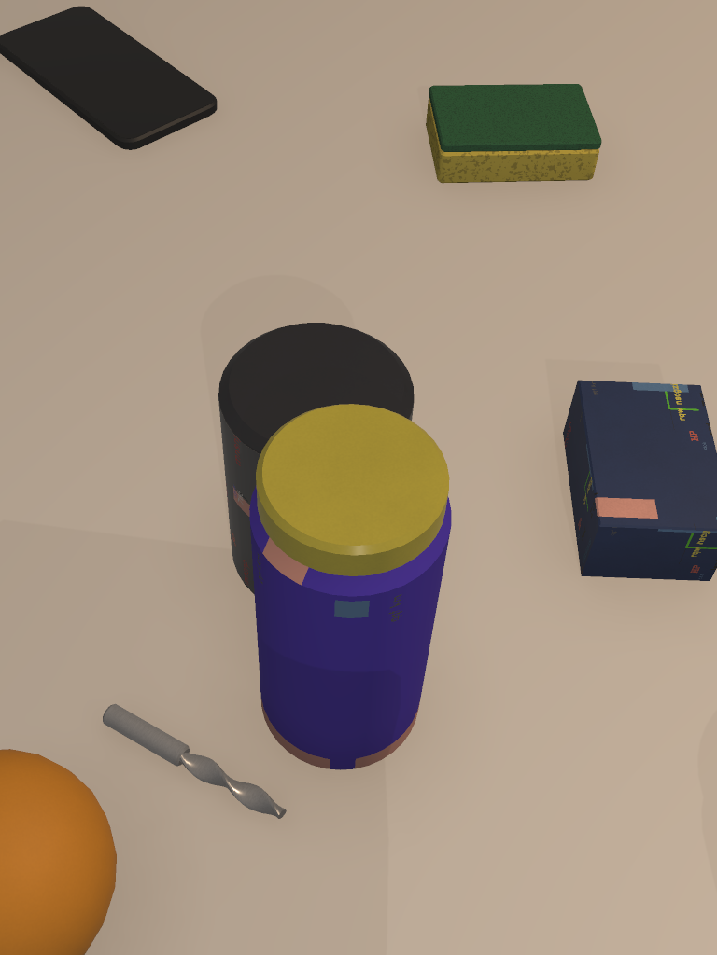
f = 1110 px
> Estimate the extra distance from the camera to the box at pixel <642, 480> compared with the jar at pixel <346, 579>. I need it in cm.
15.2
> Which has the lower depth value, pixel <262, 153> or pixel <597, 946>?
pixel <597, 946>
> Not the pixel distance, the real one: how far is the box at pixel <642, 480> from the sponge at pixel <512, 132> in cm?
27.6
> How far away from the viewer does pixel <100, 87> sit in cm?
71.1
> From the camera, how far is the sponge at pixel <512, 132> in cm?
66.2
